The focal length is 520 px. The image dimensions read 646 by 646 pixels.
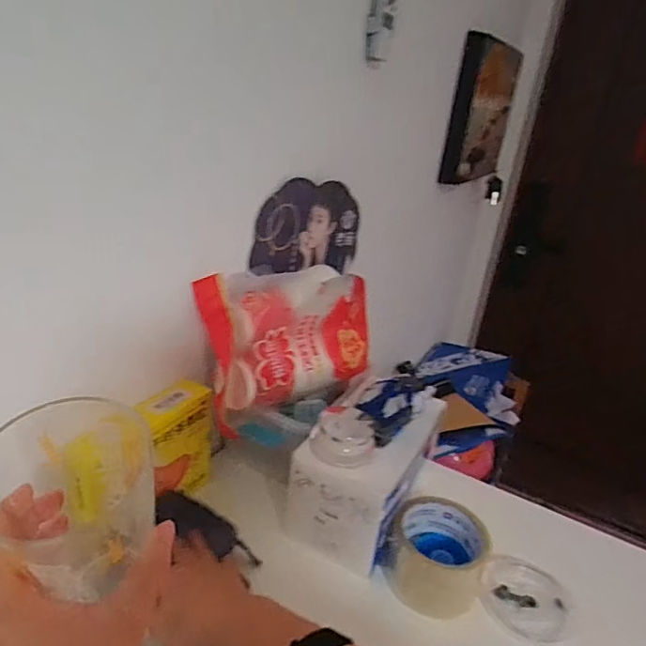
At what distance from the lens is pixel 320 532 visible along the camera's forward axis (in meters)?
0.508

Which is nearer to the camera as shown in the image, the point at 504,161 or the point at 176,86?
the point at 176,86

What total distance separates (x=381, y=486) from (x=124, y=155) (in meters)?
0.695

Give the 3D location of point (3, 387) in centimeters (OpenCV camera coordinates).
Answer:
(-45.8, 9.2, 75.0)

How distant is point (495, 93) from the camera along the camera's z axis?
1.249m

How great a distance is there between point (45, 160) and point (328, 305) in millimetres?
540

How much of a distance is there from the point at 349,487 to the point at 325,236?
35.9cm

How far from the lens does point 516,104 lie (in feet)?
4.701

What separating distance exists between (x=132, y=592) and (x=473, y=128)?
1.150m

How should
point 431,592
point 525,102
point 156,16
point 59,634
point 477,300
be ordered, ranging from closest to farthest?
1. point 59,634
2. point 431,592
3. point 156,16
4. point 525,102
5. point 477,300

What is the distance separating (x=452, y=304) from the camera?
1.806 metres

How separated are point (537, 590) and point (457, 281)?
53.20 inches

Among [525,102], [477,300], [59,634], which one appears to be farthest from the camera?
[477,300]

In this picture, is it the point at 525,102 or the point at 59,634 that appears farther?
the point at 525,102

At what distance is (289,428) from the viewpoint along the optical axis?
55.4cm

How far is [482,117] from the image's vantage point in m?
1.191

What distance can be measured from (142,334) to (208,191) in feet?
0.919

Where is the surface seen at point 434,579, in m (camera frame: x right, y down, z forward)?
(0.097, 0.224, 0.456)

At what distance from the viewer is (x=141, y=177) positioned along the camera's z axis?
0.888 m

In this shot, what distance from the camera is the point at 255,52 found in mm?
921

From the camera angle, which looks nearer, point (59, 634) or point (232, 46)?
point (59, 634)

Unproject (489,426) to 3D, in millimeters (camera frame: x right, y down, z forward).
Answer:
(345, 215, 1084)

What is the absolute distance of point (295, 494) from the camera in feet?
1.673
